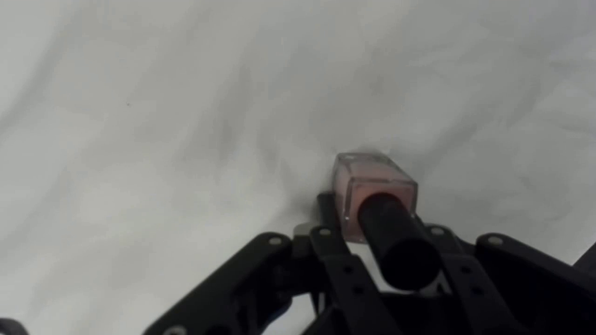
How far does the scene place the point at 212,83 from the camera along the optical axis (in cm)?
16.1

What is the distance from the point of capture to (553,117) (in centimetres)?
16.5

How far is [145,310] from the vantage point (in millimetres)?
194

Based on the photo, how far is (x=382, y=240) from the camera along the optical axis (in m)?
0.115

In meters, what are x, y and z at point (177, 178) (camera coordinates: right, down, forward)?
(-0.063, 0.005, 0.174)

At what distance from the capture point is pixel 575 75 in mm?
160

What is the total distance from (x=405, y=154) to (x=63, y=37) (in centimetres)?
17.0

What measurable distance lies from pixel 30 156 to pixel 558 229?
27.4 centimetres

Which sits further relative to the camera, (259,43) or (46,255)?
(46,255)

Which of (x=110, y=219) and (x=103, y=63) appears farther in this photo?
(x=110, y=219)

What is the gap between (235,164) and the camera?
0.172m

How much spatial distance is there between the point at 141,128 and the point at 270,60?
71mm

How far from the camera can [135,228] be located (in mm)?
181

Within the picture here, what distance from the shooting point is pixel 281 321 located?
0.644 ft

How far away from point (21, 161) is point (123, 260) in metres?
0.071

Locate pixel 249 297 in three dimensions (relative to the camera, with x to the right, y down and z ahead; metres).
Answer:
(-0.014, 0.037, 0.098)

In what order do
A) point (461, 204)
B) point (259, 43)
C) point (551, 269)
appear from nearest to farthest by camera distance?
point (551, 269) < point (259, 43) < point (461, 204)

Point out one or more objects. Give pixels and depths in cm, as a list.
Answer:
- long black cap (395, 242): 11.0 cm
